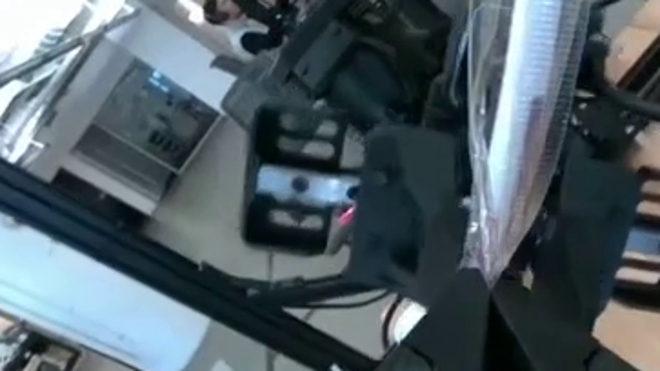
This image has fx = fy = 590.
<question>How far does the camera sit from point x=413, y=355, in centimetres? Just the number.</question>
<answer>7.0</answer>
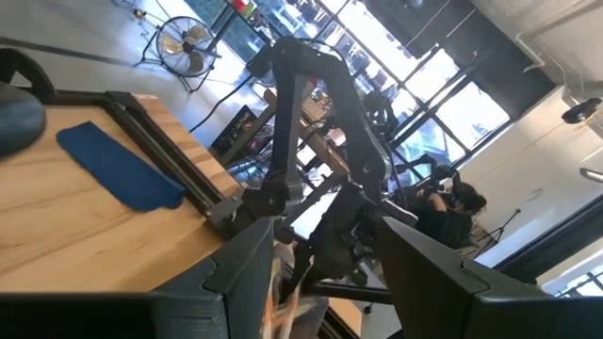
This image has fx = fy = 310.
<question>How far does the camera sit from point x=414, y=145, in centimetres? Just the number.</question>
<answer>398.8</answer>
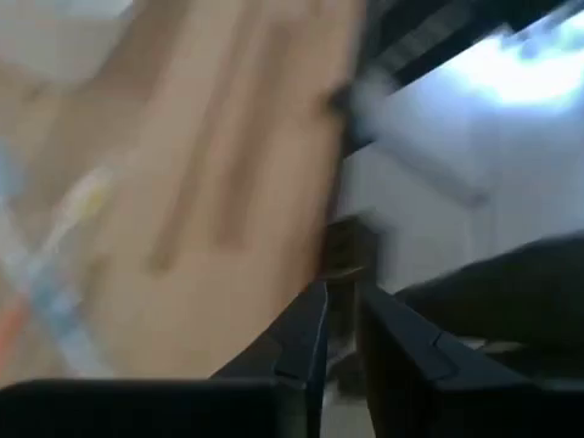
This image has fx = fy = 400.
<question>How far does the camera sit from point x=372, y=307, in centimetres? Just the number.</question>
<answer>8.6</answer>
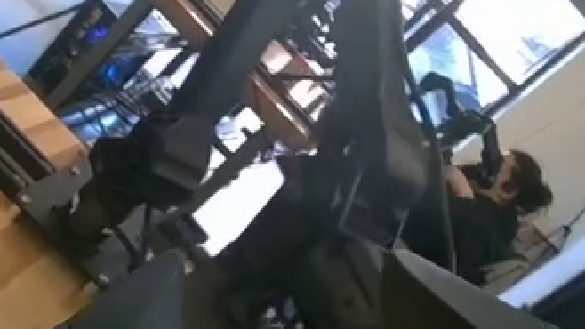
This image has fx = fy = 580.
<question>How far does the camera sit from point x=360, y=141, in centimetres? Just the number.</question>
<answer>38.6</answer>
